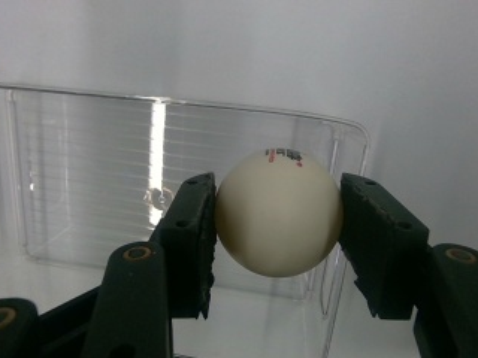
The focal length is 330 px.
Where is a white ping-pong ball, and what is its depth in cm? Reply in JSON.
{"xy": [278, 202], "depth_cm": 7.5}
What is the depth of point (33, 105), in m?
0.25
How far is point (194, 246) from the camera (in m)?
0.07
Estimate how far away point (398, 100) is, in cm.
22.9
